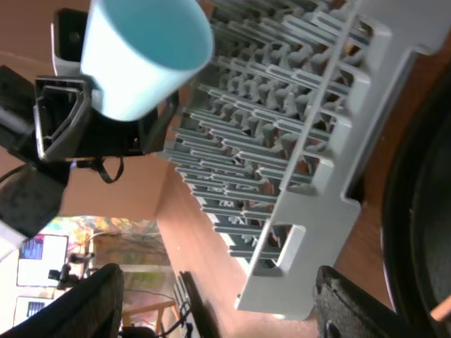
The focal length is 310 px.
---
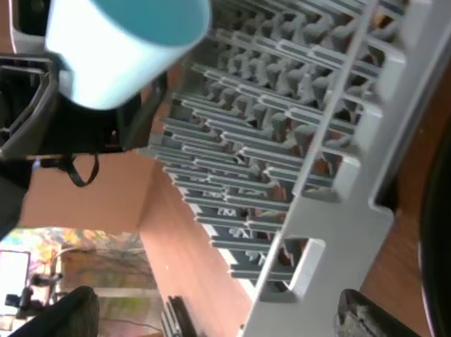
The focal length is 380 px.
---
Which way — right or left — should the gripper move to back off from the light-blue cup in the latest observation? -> right
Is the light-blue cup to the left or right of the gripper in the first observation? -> left
